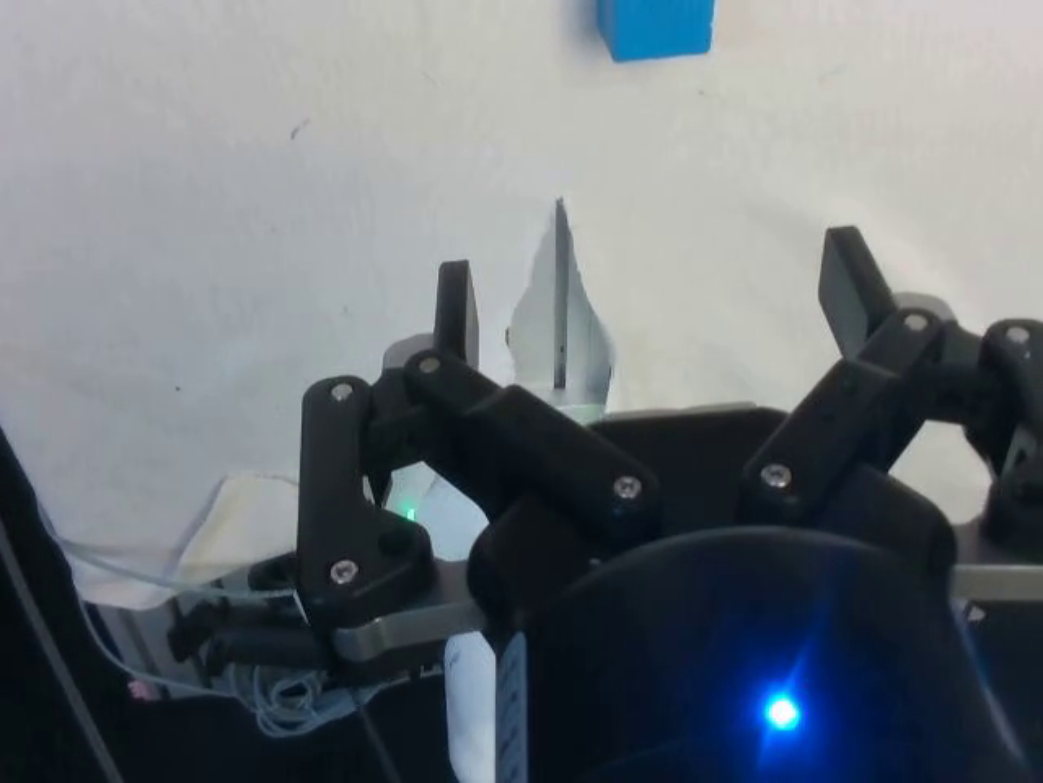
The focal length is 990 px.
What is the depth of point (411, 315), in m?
0.646
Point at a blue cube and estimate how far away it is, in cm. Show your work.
Pixel: (639, 28)
Endpoints: (600, 30), (711, 30)
Span in the image = 711 − 600 = 111 px
Real span ≈ 5.6 cm
Depth = focal length × real span / span in the image = 990 × 5.6 / 111 = 49.9 cm
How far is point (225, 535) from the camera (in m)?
0.759
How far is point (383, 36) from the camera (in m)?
0.522
